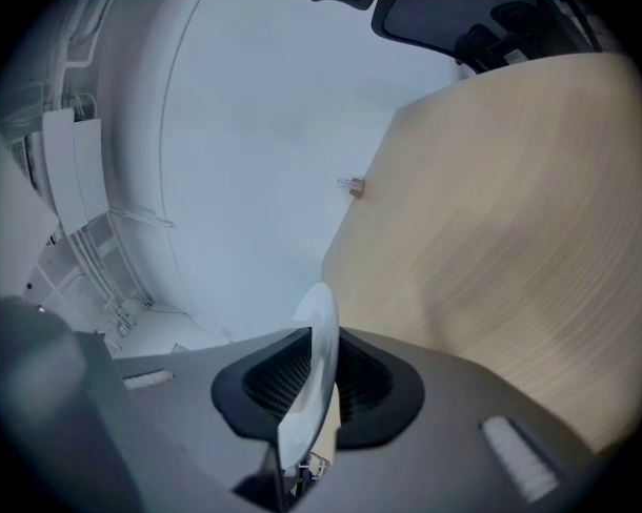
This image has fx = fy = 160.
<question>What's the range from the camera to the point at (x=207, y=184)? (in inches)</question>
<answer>30.8 inches.</answer>
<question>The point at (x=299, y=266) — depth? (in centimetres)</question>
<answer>108.8 centimetres.</answer>
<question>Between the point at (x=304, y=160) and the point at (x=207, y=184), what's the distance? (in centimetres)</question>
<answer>60.6 centimetres.</answer>
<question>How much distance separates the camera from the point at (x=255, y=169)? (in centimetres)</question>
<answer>72.0 centimetres.</answer>
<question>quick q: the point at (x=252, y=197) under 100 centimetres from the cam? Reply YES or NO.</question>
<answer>YES.</answer>
